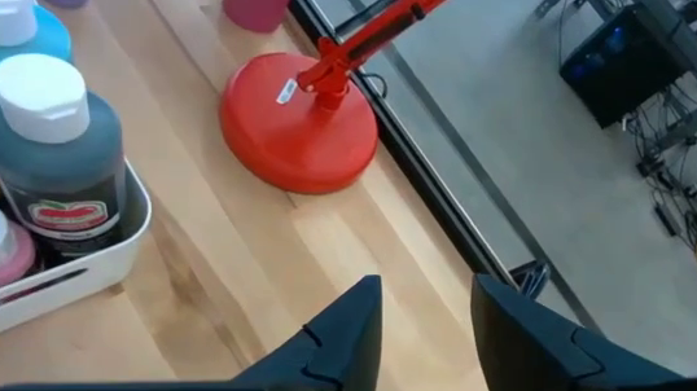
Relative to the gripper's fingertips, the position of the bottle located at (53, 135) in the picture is higher.
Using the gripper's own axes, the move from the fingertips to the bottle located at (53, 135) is 145mm to the left, 31mm up and 69mm forward.
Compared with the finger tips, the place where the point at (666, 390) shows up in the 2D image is lower.
